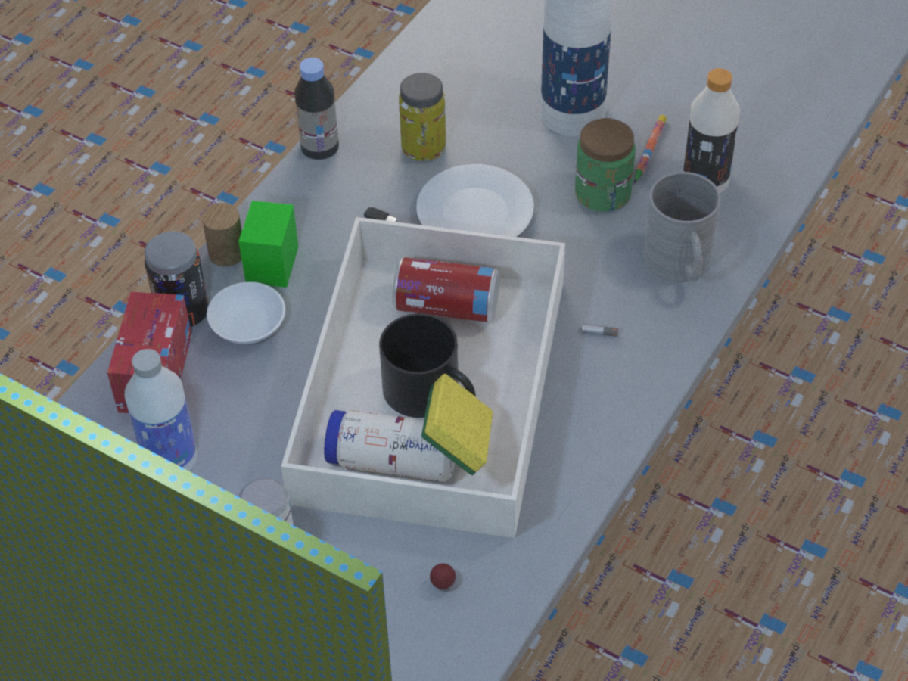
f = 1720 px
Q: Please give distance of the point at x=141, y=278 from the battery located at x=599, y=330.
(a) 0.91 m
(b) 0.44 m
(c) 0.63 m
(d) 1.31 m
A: d
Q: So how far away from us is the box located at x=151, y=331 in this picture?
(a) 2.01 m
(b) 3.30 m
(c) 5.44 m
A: a
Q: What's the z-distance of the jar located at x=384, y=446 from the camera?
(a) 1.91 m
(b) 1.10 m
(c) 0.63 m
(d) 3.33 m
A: a
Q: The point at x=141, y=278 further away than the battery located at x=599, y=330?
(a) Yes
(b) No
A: a
